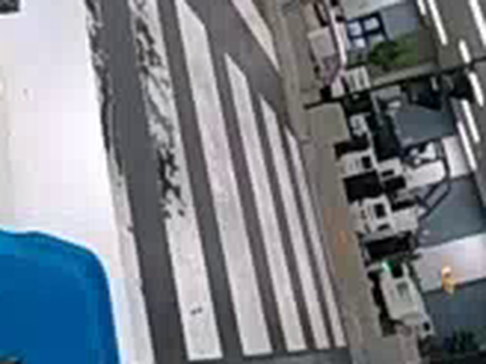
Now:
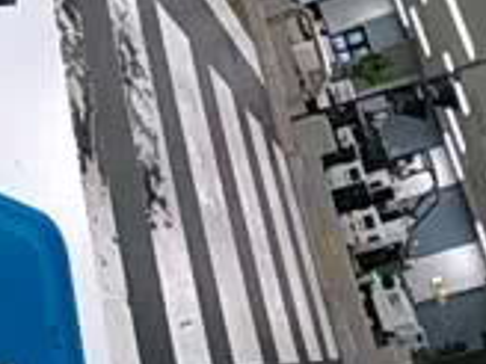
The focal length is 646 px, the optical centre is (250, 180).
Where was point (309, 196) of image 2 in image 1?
[321, 184]
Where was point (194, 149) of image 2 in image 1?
[208, 138]
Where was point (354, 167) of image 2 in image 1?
[366, 155]
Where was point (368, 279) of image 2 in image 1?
[377, 267]
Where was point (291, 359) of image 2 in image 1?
[299, 346]
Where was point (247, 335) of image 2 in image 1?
[256, 323]
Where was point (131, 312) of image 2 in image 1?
[145, 300]
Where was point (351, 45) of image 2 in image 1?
[366, 31]
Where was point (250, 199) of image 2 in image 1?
[262, 187]
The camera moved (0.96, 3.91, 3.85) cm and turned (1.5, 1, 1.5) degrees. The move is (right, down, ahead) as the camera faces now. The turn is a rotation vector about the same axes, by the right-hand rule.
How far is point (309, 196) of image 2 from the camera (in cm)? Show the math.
In image 1: (321, 184)
Lens distortion: small
With the camera's turn undone = (321, 184) rotated by (-1.5, -1, -1.5) degrees = (310, 199)
Shift in y = 199 - 196 = 3 px, too small to triangulate
Estimated depth ≈ 756.4 cm
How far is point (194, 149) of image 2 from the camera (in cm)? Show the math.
In image 1: (208, 138)
Lens distortion: small
With the camera's turn undone = (208, 138) rotated by (-1.5, -1, -1.5) degrees = (196, 156)
Shift in y = 156 - 149 = 7 px, too small to triangulate
Estimated depth ≈ 376.0 cm
